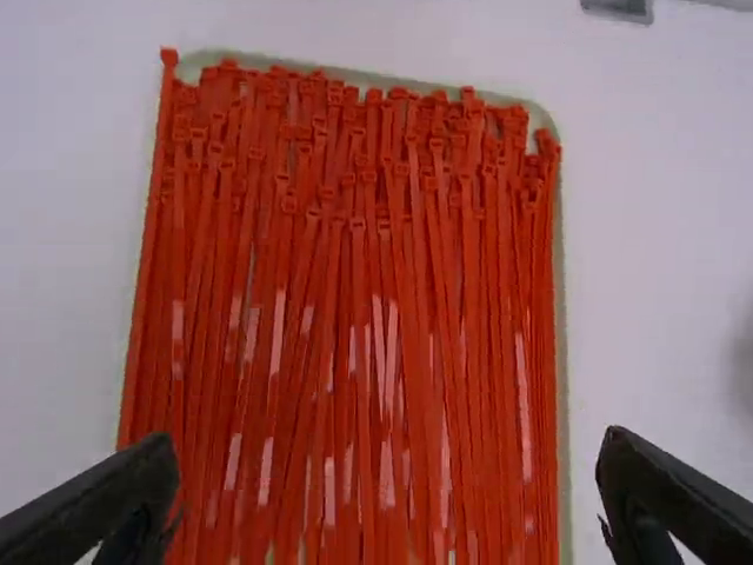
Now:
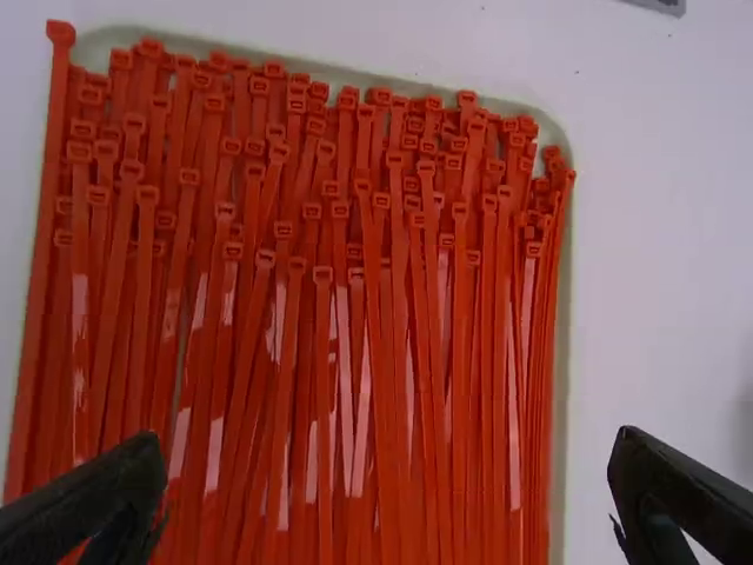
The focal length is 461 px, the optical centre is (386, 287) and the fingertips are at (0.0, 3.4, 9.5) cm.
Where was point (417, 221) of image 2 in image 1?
[431, 185]
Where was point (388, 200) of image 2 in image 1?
[407, 169]
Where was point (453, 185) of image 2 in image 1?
[459, 158]
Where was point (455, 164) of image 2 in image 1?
[461, 141]
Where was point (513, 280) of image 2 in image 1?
[513, 233]
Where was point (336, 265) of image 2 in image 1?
[368, 218]
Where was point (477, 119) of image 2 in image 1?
[476, 106]
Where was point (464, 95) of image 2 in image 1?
[465, 89]
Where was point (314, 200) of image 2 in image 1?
[350, 170]
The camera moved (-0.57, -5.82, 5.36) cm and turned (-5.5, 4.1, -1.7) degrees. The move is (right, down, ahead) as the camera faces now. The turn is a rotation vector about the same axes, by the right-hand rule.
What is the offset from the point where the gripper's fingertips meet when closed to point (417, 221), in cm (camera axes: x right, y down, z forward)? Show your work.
Match in image 1: (431, 185)
Lens distortion: small
Corrected for the turn = (431, 185) rotated by (5.5, -4.1, 1.7) degrees = (402, 139)
Disparity in y = 139 - 221 = -82 px
Pixels from centre = 139 - 287 = -148 px
Depth = (focal length * move down - pixels from centre * move ahead) / disparity = (461 * (-5.82) - (-148) * 5.36) / (-82) = (-2683.02 - (-793.28)) / (-82) = -1889.74 / (-82) = 23.0 cm
Right of the camera = (x - centre x) * depth / focal length = (417 - 386) * 23.0 / 461 = 1.5 cm
Down from the camera = (y - centre y) * depth / focal length = (221 - 287) * 23.0 / 461 = -3.3 cm
From the fingertips = (right, down, depth) - fingertips = (1.5, -3.3, 23.0) - (0.0, 3.4, 9.5) = (1.5, -6.7, 13.5) cm
Between the fingers? no
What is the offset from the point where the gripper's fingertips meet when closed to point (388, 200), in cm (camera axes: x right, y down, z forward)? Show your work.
Match in image 1: (407, 169)
Lens distortion: small
Corrected for the turn = (407, 169) rotated by (5.5, -4.1, 1.7) degrees = (378, 121)
Disparity in y = 121 - 200 = -79 px
Pixels from centre = 121 - 287 = -166 px
Depth = (focal length * move down - pixels from centre * move ahead) / disparity = (461 * (-5.82) - (-166) * 5.36) / (-79) = (-2683.02 - (-889.76)) / (-79) = -1793.26 / (-79) = 22.7 cm
Right of the camera = (x - centre x) * depth / focal length = (388 - 386) * 22.7 / 461 = 0.1 cm
Down from the camera = (y - centre y) * depth / focal length = (200 - 287) * 22.7 / 461 = -4.3 cm
From the fingertips = (right, down, depth) - fingertips = (0.1, -4.3, 22.7) - (0.0, 3.4, 9.5) = (0.1, -7.7, 13.2) cm
Between the fingers? no
